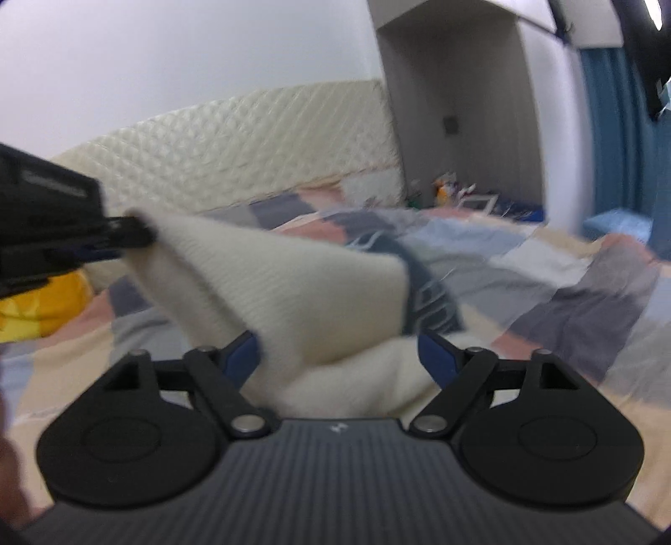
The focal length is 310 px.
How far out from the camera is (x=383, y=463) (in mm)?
45

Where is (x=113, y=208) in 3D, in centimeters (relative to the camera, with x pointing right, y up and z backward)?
(-73.3, 16.3, -80.2)

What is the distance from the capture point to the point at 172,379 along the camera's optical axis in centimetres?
7.5

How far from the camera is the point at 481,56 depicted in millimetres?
1047

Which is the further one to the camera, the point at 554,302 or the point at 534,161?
the point at 534,161

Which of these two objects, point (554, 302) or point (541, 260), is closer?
point (554, 302)

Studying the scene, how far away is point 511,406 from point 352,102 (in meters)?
1.18

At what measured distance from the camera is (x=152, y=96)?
2.785ft

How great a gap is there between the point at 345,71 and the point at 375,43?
0.19 meters

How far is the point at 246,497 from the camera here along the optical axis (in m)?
0.04

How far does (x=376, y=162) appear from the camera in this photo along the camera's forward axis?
114.0 centimetres

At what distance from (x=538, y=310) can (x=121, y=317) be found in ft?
2.53

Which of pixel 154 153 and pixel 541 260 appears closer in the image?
pixel 541 260

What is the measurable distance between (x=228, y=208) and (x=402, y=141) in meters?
0.73

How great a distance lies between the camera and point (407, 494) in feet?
0.12

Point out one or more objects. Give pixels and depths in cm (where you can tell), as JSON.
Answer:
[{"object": "cream knitted sweater", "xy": [294, 294]}, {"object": "patchwork quilt", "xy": [545, 273], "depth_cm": 45.2}]

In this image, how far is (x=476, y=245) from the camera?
0.62 metres

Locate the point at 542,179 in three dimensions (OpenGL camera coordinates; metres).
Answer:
(0.825, 0.327, -1.048)
